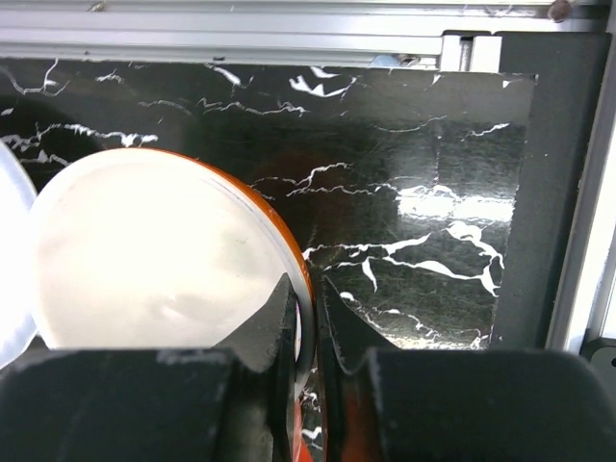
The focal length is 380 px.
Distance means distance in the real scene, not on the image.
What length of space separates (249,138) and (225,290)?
0.107 metres

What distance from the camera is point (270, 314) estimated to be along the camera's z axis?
100 millimetres

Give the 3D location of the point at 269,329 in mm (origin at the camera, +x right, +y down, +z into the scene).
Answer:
(-10, 23, 90)

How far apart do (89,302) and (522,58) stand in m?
0.268

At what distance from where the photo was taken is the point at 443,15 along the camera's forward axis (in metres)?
0.226

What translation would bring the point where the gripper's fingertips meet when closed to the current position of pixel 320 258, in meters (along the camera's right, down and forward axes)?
(0.008, -0.004, 0.101)

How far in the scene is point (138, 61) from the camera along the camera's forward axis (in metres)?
0.242

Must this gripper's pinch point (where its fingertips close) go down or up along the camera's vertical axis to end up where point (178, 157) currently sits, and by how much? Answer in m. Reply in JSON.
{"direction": "up", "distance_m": 0.047}

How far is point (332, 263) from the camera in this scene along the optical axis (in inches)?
9.82

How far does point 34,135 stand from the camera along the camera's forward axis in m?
0.266

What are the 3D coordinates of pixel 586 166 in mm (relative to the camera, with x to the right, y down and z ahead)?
(166, -41, 226)

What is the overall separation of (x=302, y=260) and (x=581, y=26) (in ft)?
0.731

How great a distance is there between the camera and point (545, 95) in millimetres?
224

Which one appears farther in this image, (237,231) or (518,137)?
(518,137)

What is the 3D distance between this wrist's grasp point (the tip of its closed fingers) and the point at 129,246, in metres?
0.084

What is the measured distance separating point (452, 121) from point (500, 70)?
0.148ft

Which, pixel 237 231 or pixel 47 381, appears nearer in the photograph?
pixel 47 381

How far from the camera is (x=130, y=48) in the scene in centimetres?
24.9

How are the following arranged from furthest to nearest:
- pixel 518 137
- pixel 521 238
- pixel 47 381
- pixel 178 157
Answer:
1. pixel 521 238
2. pixel 518 137
3. pixel 178 157
4. pixel 47 381

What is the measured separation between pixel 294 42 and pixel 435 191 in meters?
0.128

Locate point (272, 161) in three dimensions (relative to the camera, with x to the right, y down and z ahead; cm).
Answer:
(-2.5, -4.7, 24.2)

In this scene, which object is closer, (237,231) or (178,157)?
(178,157)

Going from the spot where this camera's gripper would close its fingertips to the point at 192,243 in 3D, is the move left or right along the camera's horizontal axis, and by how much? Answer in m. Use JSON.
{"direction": "left", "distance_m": 0.053}

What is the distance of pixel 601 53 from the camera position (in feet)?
0.711

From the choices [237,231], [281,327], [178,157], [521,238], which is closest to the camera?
[281,327]

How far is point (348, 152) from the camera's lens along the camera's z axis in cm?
23.4

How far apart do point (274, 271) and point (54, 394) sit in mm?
136
